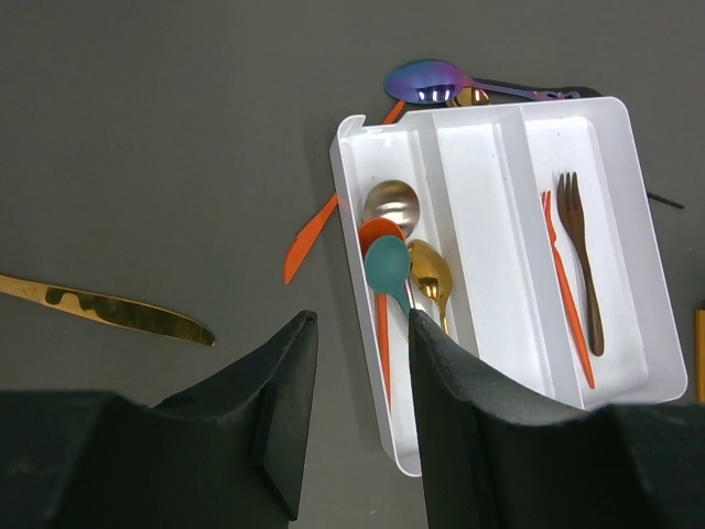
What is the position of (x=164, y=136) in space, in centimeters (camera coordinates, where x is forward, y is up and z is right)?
(32.8, 9.9, -14.9)

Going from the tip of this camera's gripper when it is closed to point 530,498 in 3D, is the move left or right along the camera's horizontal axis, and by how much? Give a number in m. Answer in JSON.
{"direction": "right", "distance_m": 0.018}

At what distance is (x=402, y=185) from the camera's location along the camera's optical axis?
0.330m

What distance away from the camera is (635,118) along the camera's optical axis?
431mm

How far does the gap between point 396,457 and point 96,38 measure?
1.274ft

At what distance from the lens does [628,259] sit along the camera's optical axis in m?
0.395

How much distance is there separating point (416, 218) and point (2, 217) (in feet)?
0.978

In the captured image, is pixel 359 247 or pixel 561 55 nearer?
pixel 359 247

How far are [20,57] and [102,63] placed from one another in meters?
0.055

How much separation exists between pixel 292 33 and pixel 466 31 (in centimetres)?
16.4

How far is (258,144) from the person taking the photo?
34.3 cm

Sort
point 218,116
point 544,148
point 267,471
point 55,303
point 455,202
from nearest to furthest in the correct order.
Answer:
point 267,471, point 55,303, point 218,116, point 455,202, point 544,148

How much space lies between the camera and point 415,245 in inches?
13.75

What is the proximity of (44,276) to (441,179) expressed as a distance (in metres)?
0.299

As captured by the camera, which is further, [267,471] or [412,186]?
[412,186]

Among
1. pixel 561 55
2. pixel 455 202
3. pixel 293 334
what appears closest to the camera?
pixel 293 334

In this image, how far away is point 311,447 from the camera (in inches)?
12.67

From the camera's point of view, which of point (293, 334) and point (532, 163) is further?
point (532, 163)

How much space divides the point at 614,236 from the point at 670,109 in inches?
6.49

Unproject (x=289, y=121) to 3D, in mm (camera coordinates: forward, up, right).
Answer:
(351, 117, -56)

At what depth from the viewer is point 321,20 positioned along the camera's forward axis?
37.0 cm

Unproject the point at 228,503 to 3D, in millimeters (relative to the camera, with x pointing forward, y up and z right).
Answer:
(63, -35, -19)

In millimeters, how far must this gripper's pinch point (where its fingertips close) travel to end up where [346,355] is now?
194

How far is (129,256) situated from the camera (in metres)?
0.311

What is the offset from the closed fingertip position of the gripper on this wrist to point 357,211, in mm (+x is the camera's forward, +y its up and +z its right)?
(193, 62, -2)

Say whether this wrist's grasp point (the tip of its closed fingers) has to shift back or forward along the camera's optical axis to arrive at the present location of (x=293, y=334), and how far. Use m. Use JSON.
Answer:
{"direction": "back", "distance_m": 0.033}

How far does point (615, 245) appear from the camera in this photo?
1.311 ft
